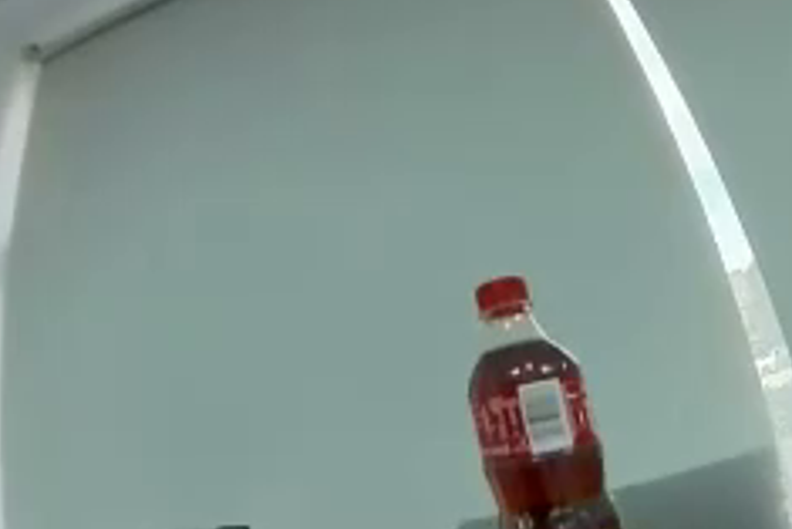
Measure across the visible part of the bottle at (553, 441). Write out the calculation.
Actual size: about 5.5 cm
Opposite edges: (483, 457), (595, 432)
Size in the image = sqrt((595 - 483)^2 + (457 - 432)^2) = 115 px
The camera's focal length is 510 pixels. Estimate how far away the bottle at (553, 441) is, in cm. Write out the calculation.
Distance = focal length * actual size / size in the image = 510 * 5.5 / 115 = 24.4 cm
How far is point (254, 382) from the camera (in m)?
1.005
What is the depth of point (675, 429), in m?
0.850
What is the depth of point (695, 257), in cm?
92.8
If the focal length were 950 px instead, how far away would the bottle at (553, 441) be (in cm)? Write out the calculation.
Distance = focal length * actual size / size in the image = 950 * 5.5 / 115 = 45.4 cm
